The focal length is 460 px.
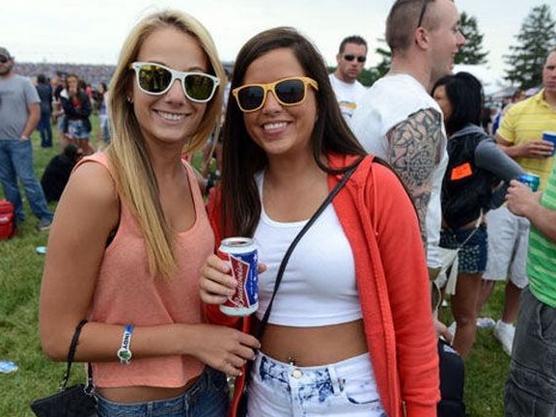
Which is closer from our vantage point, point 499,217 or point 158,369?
point 158,369

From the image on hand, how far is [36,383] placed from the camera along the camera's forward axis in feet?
11.3

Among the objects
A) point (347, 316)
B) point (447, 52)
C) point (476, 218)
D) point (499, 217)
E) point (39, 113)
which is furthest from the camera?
point (39, 113)

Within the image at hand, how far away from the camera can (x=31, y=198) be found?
21.5 ft

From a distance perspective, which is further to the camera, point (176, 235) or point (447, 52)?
point (447, 52)

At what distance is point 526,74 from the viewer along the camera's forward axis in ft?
200

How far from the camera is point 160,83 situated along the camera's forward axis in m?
1.48

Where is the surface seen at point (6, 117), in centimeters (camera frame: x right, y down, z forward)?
(-375, -126, 624)

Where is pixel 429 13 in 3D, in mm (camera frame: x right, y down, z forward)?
(790, -1018, 2437)

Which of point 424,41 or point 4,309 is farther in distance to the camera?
point 4,309

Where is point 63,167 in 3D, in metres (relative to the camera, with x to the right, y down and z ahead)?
(-3.76, -0.72, 7.93)

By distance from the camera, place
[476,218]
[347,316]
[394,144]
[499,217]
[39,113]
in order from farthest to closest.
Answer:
1. [39,113]
2. [499,217]
3. [476,218]
4. [394,144]
5. [347,316]

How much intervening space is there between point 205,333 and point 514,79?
232 ft

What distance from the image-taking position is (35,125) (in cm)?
646

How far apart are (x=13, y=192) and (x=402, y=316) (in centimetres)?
684

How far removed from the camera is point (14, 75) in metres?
6.51

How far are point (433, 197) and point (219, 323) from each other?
138cm

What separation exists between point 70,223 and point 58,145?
13.9 m

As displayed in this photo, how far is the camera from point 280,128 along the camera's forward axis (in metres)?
1.55

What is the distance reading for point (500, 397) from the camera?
3.61 metres

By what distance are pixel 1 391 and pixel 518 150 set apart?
4.59m

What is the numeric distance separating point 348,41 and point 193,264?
17.7ft

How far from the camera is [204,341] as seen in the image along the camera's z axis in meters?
1.47
